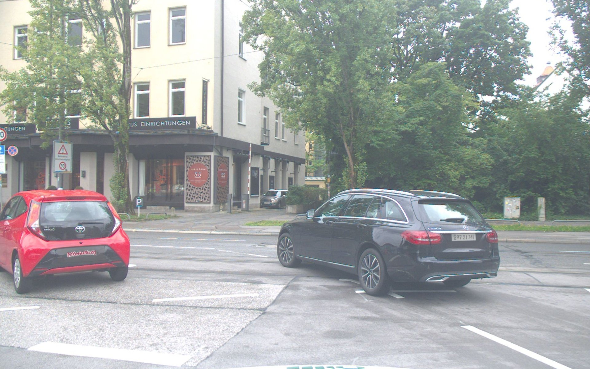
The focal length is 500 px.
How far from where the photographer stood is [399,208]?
278 inches

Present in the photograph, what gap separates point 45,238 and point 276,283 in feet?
11.3

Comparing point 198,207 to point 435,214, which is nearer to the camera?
point 435,214

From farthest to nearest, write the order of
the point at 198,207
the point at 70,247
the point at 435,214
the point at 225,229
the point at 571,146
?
the point at 198,207 → the point at 571,146 → the point at 225,229 → the point at 70,247 → the point at 435,214

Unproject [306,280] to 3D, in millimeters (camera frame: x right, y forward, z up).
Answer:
(117, 8261, -1571)

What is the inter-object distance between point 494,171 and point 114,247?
900 inches

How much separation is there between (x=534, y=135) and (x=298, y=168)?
26641 millimetres

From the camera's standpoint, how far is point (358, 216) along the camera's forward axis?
7871 millimetres

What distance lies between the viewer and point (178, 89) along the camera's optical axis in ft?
126

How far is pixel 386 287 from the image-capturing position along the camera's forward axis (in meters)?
6.90

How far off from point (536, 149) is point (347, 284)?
20079 mm

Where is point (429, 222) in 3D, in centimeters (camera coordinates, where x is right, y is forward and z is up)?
(170, 650, -52)

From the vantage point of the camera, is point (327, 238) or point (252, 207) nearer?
point (327, 238)

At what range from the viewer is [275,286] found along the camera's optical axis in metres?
7.78

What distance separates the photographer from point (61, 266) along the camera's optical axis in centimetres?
709

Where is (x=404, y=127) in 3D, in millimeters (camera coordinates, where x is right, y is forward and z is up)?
(5369, 25497, 2666)

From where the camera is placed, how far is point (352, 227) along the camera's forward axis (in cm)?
776

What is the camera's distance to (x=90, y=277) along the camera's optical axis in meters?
7.74

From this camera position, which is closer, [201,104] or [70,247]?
[70,247]

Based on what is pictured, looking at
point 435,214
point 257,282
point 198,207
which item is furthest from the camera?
point 198,207

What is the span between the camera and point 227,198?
31.4 m

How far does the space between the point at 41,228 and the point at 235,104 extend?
1041 inches

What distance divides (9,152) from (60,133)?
410cm
